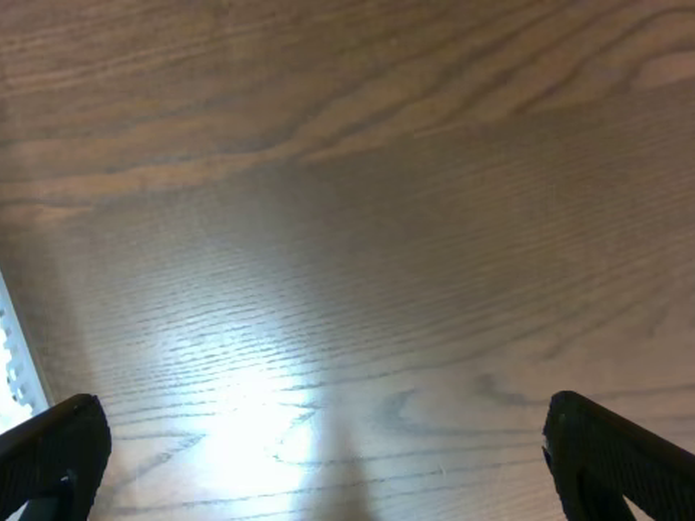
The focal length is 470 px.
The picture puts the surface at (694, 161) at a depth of 33.2cm.
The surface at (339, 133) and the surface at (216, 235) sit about 10.6cm from each other.
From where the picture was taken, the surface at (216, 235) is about 31.4cm away.
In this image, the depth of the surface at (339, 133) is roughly 30.5cm.
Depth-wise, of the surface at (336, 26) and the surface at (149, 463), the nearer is the surface at (336, 26).
